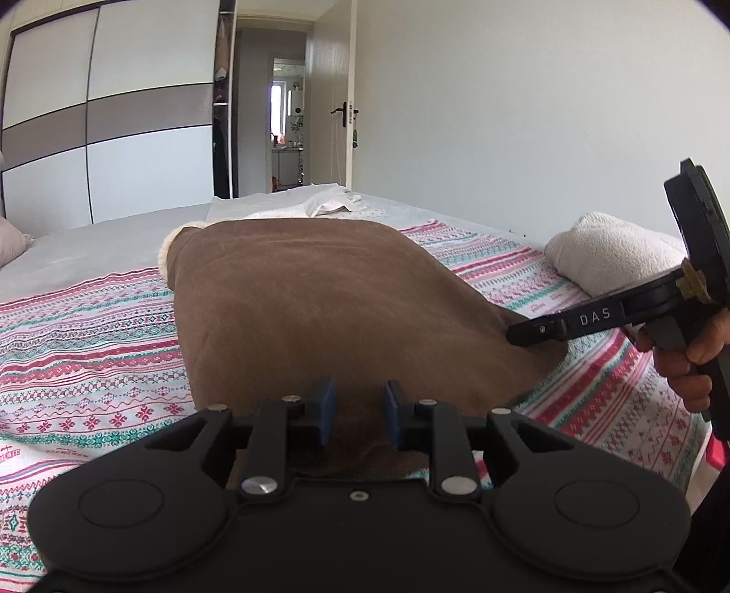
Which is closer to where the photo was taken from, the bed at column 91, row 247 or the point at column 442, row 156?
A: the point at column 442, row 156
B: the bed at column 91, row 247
B
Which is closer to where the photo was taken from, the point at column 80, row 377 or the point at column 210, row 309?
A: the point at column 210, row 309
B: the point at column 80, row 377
A
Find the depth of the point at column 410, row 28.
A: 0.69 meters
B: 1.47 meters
B
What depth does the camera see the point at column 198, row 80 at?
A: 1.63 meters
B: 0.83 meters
A
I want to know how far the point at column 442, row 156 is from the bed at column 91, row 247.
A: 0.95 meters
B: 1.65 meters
B
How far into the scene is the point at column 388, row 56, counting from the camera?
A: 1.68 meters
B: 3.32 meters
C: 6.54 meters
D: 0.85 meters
A
